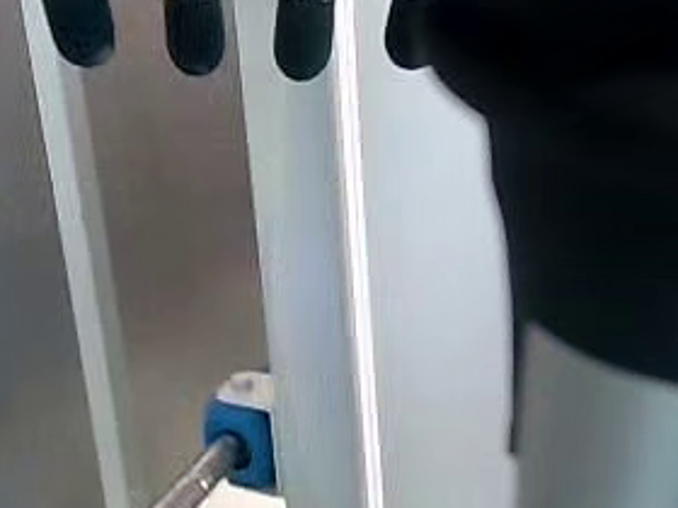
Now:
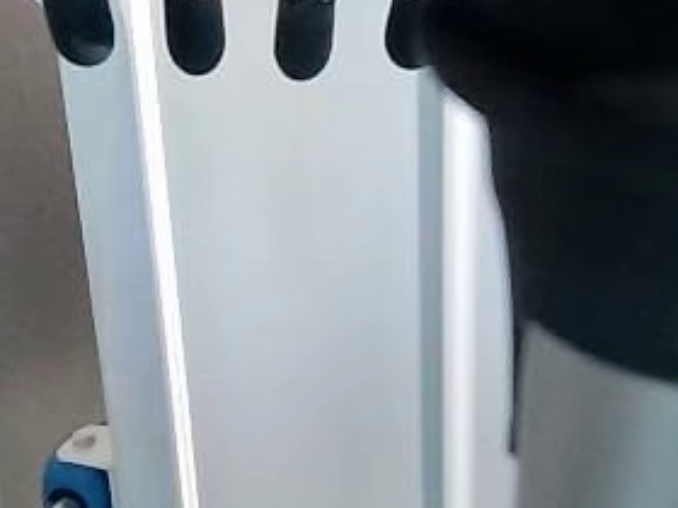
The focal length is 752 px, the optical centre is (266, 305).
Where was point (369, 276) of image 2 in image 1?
hidden
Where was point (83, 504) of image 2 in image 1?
[244, 444]
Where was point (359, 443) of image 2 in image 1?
hidden
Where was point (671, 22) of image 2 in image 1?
on the gripper
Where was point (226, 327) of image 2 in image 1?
[411, 250]
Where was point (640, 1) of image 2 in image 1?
on the gripper
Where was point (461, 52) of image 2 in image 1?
on the gripper
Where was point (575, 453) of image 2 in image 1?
on the gripper
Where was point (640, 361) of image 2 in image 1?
on the gripper
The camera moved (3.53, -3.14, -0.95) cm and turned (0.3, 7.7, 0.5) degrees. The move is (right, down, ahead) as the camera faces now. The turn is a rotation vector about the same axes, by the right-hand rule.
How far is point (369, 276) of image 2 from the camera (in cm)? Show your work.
In image 1: hidden, so can't triangulate
Depth ~ 30.5 cm
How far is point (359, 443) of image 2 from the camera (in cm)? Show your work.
In image 1: hidden, so can't triangulate
Depth ~ 32.6 cm
